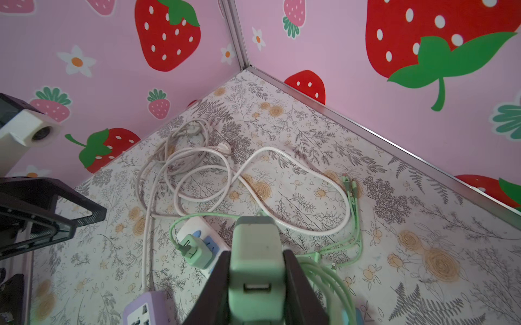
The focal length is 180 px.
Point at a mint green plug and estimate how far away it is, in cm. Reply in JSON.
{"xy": [198, 256], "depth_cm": 26.0}
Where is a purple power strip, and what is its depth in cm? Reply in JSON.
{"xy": [145, 312], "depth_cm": 27.9}
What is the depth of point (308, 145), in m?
0.41
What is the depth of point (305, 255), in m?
0.29
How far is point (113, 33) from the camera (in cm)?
43.2
